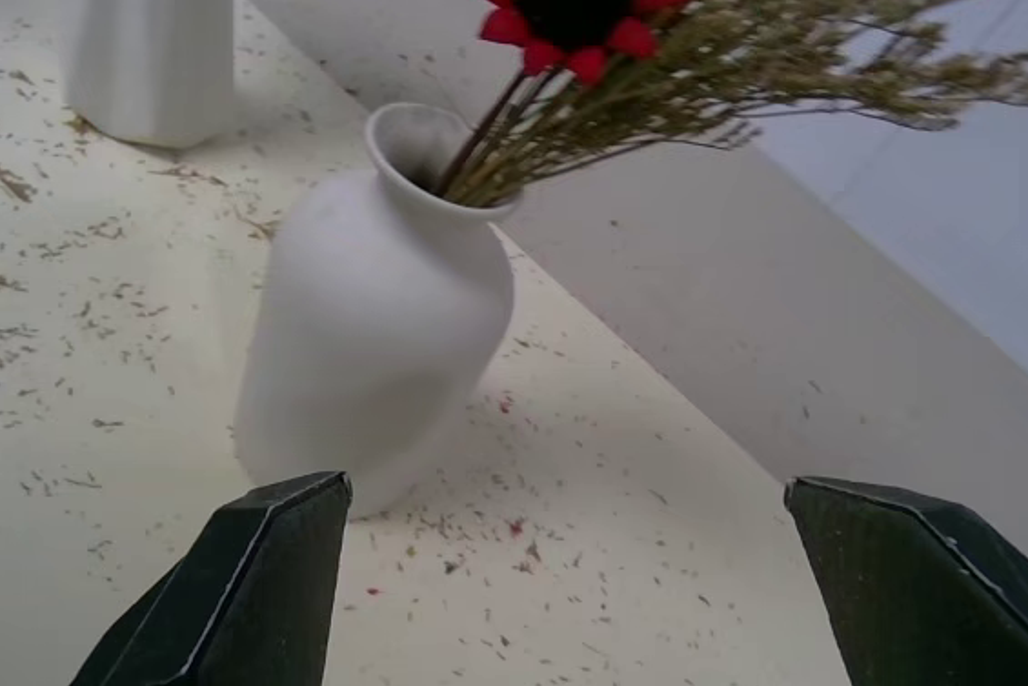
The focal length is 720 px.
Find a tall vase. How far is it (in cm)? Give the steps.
Location: (384, 315)
Edge pixels: (270, 268), (497, 347)
Apparent span = sqrt((497 - 270)**2 + (347 - 268)**2) = 240 px
Real span ~ 6.8 cm
Distance = focal length * real span / apparent span = 720 * 6.8 / 240 = 20.4 cm
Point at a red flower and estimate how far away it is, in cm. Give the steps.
Location: (570, 28)
Edge pixels: (481, 36), (654, 36)
Apparent span = 654 - 481 = 173 px
Real span ~ 3.7 cm
Distance = focal length * real span / apparent span = 720 * 3.7 / 173 = 15.4 cm
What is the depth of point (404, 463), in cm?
23.9
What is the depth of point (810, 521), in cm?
10.3
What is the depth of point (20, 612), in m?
0.20
